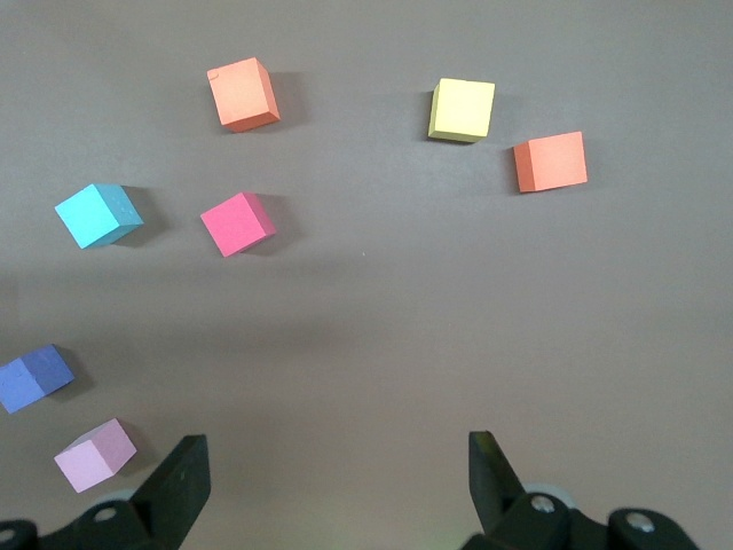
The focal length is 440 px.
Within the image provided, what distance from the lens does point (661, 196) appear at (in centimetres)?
56.9

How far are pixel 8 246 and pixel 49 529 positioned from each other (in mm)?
434

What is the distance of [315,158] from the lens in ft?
1.893

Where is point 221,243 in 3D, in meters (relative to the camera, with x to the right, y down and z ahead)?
(-0.179, -0.041, 0.538)

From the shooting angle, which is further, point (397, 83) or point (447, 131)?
point (397, 83)

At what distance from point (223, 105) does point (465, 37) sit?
30.7cm

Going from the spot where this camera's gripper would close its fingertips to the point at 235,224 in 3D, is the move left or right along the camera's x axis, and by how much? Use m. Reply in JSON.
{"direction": "left", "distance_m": 0.150}

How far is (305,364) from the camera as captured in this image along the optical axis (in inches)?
24.46

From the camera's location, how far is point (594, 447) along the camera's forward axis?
62.9cm

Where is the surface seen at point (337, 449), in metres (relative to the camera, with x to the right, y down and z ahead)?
(-0.046, 0.250, 0.640)

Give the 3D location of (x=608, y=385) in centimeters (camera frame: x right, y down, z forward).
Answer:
(33.4, 15.1, 61.3)

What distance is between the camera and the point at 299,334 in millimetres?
614

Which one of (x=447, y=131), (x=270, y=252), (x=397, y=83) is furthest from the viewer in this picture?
(x=270, y=252)

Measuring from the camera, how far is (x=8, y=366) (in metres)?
0.568

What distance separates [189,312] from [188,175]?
18.6 centimetres

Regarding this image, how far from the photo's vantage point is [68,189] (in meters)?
0.591

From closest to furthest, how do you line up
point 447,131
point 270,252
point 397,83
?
point 447,131
point 397,83
point 270,252

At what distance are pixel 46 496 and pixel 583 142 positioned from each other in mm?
920

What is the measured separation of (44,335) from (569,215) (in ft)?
2.442

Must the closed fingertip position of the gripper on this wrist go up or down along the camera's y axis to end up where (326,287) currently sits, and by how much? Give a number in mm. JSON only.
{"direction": "up", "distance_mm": 46}

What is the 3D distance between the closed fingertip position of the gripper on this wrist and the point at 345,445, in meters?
0.509

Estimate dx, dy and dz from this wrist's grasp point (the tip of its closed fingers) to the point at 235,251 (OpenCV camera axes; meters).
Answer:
(-0.152, -0.091, 0.376)

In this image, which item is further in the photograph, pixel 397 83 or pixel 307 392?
pixel 307 392

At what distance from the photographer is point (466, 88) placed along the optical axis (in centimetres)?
50.3

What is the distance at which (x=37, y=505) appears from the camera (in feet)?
2.192

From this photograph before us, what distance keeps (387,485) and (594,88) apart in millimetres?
607

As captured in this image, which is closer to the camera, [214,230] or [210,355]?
[214,230]
